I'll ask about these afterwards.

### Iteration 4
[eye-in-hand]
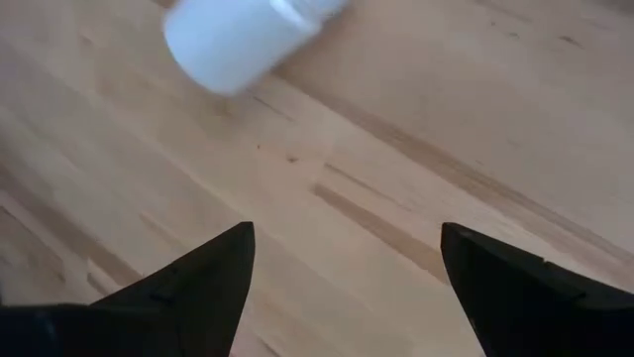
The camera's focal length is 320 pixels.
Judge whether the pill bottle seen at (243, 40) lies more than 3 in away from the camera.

yes


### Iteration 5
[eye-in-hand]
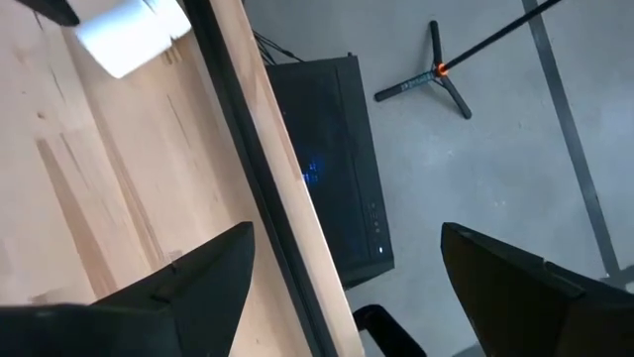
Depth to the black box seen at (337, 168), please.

25 in

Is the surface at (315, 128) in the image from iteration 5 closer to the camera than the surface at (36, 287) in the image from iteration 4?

no

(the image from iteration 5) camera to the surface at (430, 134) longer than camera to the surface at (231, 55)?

yes

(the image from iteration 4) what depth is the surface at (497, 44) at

4 in

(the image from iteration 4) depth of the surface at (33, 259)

16 in

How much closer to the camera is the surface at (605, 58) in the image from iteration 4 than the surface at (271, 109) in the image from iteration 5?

7 in

